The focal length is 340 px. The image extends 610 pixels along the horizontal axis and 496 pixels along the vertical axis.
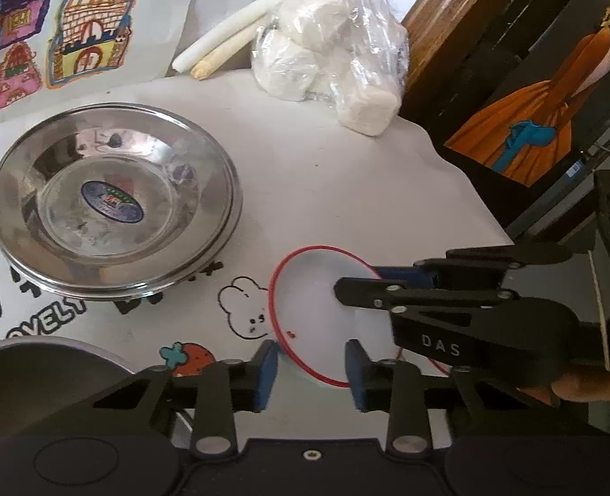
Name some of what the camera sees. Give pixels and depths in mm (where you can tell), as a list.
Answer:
- steel bowl (25, 384)
- painting (546, 106): 739 mm

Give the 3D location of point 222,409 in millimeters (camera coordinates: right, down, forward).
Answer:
(-20, 38, 71)

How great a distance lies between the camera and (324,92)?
39.3cm

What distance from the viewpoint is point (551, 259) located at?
0.515ft

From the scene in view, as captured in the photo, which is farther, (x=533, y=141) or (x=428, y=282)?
(x=533, y=141)

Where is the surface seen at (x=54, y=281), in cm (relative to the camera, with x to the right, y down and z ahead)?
(-11.9, 1.4, 12.6)

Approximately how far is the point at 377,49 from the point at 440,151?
0.596 metres

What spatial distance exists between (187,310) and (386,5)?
0.362 m

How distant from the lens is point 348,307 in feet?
0.673

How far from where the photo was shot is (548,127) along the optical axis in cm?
82.2

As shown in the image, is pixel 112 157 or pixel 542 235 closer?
pixel 112 157

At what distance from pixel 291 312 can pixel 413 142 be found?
395 millimetres

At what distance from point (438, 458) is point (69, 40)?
349 mm

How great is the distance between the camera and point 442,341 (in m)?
0.130

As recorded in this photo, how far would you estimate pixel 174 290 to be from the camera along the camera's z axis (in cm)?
19.1

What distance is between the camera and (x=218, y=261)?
21.6 cm

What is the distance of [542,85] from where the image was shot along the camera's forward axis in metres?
0.669

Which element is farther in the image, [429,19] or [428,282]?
[429,19]
